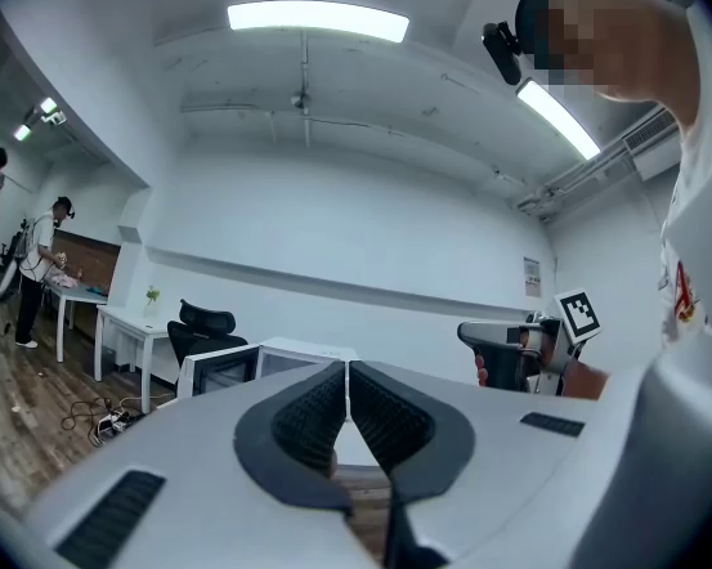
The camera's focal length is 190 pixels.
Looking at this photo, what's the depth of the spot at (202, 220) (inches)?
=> 65.9in or so.
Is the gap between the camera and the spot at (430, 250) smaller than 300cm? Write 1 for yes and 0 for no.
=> 1
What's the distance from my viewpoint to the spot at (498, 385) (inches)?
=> I'd estimate 8.4in.
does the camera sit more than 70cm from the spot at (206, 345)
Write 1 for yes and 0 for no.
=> 1
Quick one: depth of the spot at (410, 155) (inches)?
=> Maybe 80.6in.
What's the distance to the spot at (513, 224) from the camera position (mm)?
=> I'd say 2345mm.
